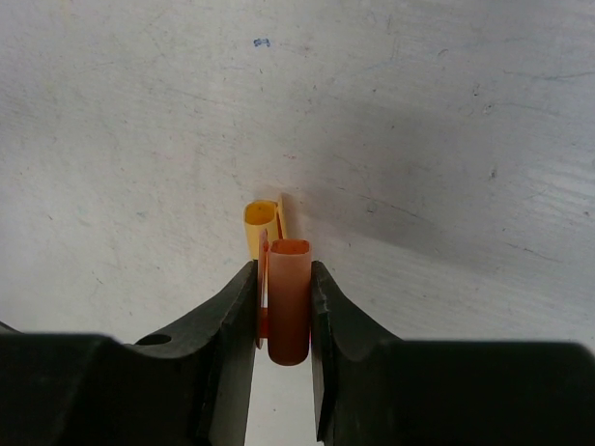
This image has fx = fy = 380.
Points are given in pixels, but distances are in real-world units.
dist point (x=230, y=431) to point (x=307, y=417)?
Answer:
7.6 in.
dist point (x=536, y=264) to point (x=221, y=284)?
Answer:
6.3 in.
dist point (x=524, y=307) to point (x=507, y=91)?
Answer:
3.4 in.
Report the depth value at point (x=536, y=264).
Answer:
5.4 in.
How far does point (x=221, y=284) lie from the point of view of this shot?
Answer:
8.8 in.
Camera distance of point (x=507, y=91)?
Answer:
4.6 in.
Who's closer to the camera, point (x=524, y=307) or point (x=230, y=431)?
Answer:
Point (x=230, y=431).
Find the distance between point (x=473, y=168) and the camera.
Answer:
5.2 in.
